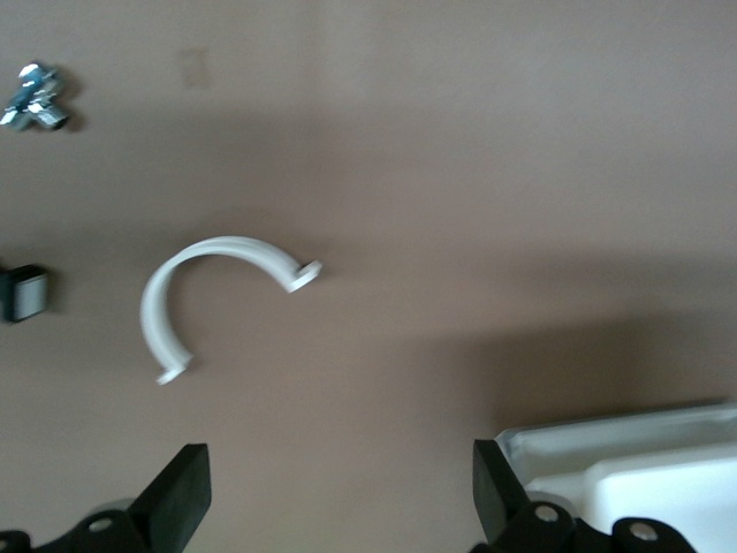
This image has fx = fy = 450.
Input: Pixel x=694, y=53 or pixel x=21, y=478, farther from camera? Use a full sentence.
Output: Seen from the camera, of pixel x=694, y=53 and pixel x=21, y=478 the further one is pixel x=21, y=478.
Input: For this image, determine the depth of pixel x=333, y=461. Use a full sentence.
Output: The camera's distance to pixel x=333, y=461 comes out to 52.0 centimetres.
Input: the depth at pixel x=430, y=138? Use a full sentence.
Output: The camera sees pixel x=430, y=138 at a depth of 38.4 centimetres.
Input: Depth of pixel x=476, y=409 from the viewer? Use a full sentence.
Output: Relative to the camera, pixel x=476, y=409 sits at a depth of 49.3 centimetres.
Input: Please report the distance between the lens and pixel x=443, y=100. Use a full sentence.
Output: Pixel x=443, y=100 has a depth from the camera of 37.3 centimetres.
